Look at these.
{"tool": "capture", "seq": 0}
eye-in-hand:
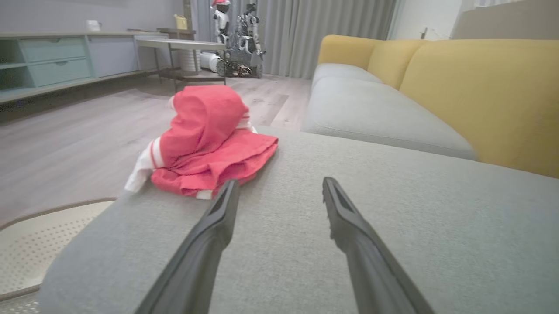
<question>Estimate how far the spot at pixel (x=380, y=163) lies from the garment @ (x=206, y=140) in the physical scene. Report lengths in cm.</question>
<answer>Around 30.5 centimeters.</answer>
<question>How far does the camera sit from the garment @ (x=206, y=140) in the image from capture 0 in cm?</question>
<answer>Estimated at 31.4 centimeters.</answer>
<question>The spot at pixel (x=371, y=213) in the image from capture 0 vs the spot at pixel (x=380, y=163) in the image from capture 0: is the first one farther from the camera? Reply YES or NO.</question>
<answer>NO.</answer>
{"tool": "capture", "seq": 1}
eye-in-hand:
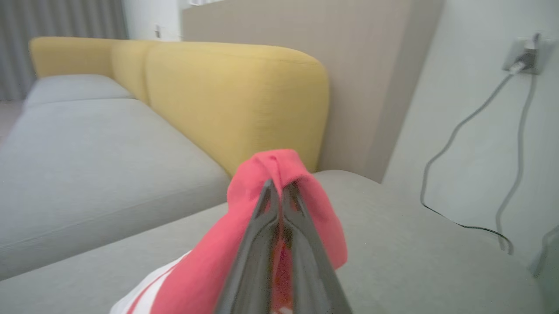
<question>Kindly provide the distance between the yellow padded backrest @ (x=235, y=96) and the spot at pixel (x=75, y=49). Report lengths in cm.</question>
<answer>233.4 centimeters or so.</answer>
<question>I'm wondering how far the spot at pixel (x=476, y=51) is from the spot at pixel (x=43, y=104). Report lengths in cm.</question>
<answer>My estimate is 174.5 centimeters.</answer>
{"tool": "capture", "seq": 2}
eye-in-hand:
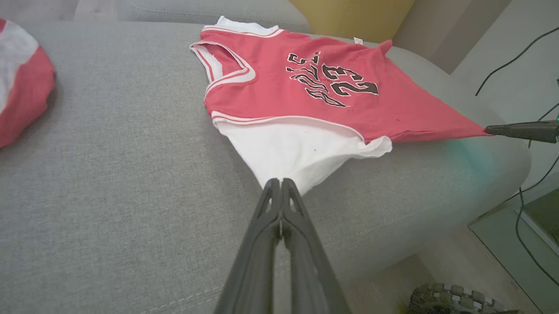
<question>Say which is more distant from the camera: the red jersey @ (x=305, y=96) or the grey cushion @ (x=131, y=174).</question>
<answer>The red jersey is the farther one.</answer>
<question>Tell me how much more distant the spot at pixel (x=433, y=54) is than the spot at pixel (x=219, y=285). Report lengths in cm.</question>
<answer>Something like 56.4 centimeters.</answer>
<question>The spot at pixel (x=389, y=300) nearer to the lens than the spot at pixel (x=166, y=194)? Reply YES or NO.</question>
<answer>NO.</answer>
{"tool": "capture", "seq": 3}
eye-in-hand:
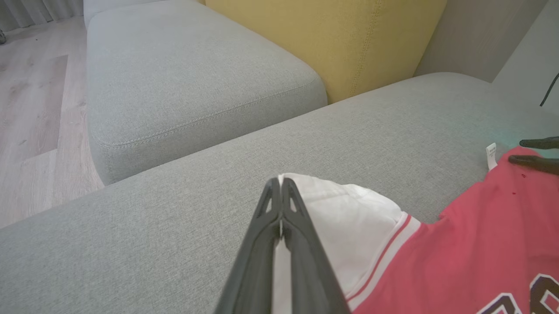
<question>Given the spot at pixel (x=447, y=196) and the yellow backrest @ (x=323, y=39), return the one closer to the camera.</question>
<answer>The spot at pixel (x=447, y=196), by the look of it.</answer>
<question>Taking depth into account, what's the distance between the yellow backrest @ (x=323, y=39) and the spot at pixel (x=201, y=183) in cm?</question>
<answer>Close to 51.2 centimeters.</answer>
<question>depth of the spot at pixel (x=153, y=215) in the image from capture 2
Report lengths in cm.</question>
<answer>That's 17.6 centimeters.</answer>
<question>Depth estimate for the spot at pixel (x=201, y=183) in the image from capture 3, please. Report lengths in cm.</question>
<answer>It's roughly 26.7 centimeters from the lens.</answer>
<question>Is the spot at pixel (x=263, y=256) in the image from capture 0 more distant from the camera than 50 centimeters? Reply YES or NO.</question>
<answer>NO.</answer>
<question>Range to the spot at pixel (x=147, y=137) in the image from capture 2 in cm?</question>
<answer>It's about 20.9 centimeters away.</answer>
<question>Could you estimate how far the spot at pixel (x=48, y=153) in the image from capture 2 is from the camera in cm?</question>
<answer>17.7 centimeters, roughly.</answer>
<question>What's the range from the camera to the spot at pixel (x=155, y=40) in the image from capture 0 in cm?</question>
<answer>The depth is 176.2 centimeters.</answer>
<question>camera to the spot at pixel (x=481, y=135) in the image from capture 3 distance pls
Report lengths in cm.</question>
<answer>Roughly 32.4 centimeters.</answer>
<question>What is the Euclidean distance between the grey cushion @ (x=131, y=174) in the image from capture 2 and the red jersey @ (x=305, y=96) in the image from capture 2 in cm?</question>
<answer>About 22.0 centimeters apart.</answer>
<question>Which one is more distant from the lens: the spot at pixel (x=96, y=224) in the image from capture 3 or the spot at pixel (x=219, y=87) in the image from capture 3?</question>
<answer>The spot at pixel (x=219, y=87) in the image from capture 3 is the farther one.</answer>
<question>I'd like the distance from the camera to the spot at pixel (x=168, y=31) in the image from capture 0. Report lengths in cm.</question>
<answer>243.0 centimeters or so.</answer>
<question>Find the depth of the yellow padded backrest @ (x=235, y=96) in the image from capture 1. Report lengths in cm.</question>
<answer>Depth: 58.3 centimeters.</answer>
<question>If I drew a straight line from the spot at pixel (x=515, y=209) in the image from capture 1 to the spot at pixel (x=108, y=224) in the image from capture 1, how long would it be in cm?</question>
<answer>Best guess: 107.1 centimeters.</answer>
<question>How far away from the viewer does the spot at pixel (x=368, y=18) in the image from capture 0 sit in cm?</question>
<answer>Approximately 306.7 centimeters.</answer>
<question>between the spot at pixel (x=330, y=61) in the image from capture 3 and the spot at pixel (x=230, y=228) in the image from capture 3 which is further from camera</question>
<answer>I think the spot at pixel (x=330, y=61) in the image from capture 3.</answer>
